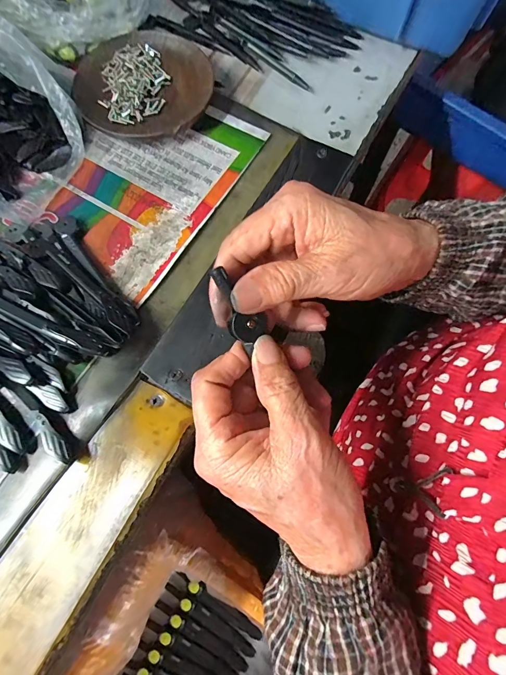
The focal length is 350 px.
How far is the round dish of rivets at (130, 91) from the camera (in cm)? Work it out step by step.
Opposite edges: (72, 84), (214, 84)
Real size ~ 12.3 cm
Apparent size = 214 - 72 = 142 px
Depth = focal length * real size / apparent size = 350 * 12.3 / 142 = 30.3 cm
